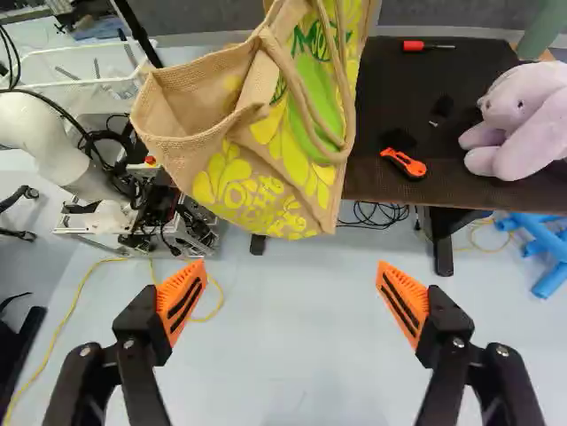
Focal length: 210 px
red screwdriver in view:
yes
the spot at pixel <252, 240> z-depth:
111.6 centimeters
can see the bag:
yes
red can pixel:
no red can in this image
measured depth of the orange cutter:
46.1 centimeters
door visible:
no
